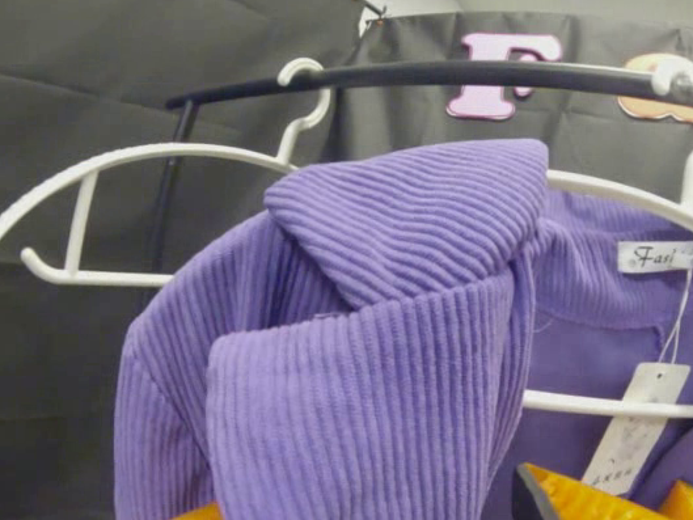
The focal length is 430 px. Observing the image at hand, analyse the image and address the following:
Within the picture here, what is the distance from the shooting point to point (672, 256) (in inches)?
5.82

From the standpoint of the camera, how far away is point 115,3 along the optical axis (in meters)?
0.630

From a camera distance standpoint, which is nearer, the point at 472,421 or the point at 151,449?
the point at 472,421

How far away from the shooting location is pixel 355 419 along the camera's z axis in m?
0.079

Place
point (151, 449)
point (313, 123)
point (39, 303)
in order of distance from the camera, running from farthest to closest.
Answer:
point (39, 303) > point (313, 123) > point (151, 449)

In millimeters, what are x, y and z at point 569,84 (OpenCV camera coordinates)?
(119, -112, 187)

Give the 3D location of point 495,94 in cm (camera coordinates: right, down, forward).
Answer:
(36.6, -48.0, 93.6)

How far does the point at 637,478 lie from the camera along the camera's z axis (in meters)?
0.159

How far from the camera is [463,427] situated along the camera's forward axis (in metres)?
0.085

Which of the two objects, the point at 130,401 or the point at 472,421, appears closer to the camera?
the point at 472,421

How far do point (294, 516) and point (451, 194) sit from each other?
94 millimetres

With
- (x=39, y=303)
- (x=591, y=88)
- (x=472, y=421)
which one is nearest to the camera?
(x=472, y=421)

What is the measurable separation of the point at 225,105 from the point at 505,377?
3.198 ft

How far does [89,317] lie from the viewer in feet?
2.467

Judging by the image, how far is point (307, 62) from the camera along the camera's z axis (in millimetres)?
292

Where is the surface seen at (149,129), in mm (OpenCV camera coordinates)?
(-420, -310, 773)

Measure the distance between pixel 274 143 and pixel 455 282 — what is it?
39.85 inches

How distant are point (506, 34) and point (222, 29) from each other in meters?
0.755

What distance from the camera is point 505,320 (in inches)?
3.92

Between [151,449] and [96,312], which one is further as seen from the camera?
[96,312]

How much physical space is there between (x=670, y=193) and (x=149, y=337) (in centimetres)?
93.6

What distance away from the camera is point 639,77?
0.158 meters

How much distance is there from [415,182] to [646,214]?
123 millimetres
